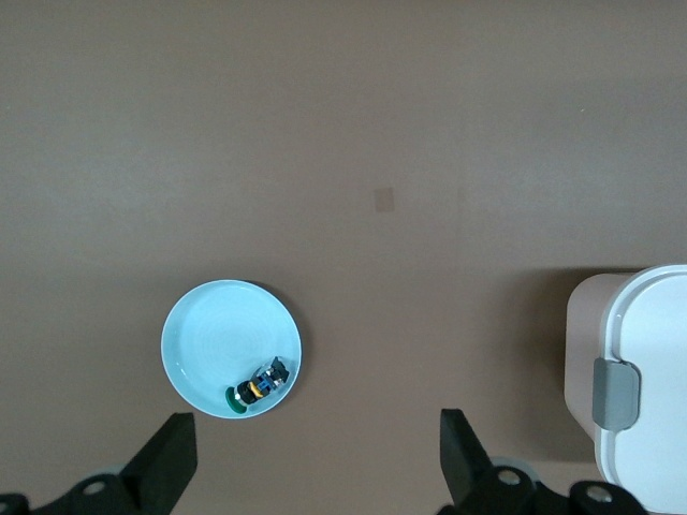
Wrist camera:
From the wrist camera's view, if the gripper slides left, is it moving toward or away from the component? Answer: toward
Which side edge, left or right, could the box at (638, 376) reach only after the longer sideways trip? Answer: left
